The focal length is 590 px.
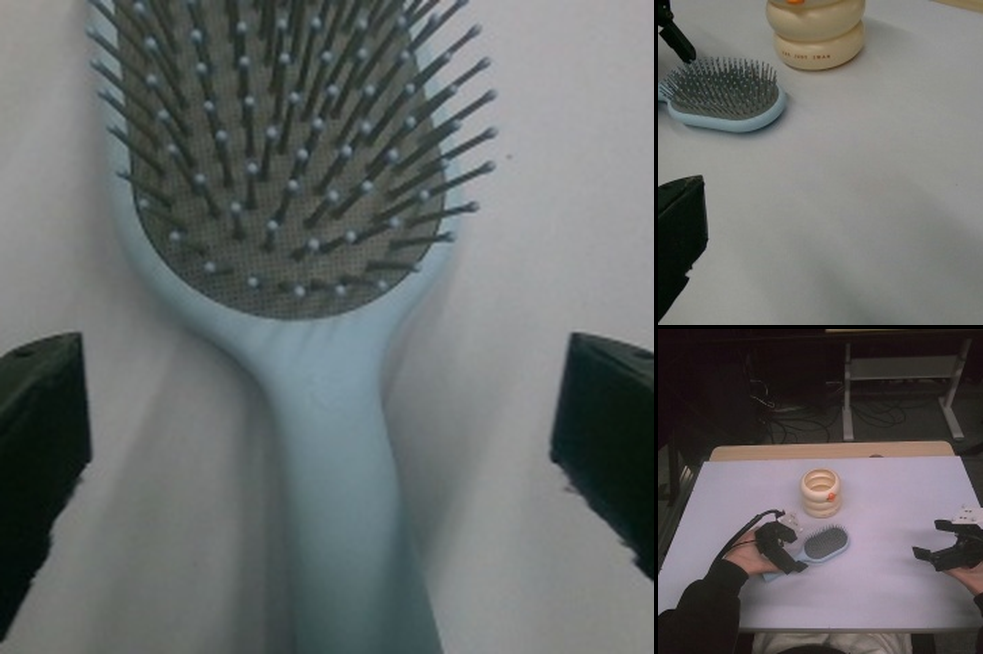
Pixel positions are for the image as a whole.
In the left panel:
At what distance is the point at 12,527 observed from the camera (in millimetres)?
68

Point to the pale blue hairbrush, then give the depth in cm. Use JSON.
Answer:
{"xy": [301, 205], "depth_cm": 10.8}

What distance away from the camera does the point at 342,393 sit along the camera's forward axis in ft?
0.36

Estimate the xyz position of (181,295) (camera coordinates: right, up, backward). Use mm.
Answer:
(-27, 6, -106)

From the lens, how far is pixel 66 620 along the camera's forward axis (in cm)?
11.0

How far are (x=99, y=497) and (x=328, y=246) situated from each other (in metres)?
0.07

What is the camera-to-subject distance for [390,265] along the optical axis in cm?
11.0

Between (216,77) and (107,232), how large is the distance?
42 millimetres

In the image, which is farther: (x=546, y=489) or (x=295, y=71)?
(x=546, y=489)

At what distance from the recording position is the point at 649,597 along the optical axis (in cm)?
12.8

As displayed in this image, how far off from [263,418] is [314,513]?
1.06 inches

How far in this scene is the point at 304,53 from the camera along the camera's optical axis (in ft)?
0.36

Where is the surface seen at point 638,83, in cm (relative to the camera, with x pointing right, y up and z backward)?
(7.8, 6.1, -15.6)

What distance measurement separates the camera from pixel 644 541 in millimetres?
81

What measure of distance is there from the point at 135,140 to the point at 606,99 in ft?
0.38

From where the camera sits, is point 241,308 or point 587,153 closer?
point 241,308

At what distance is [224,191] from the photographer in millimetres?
106
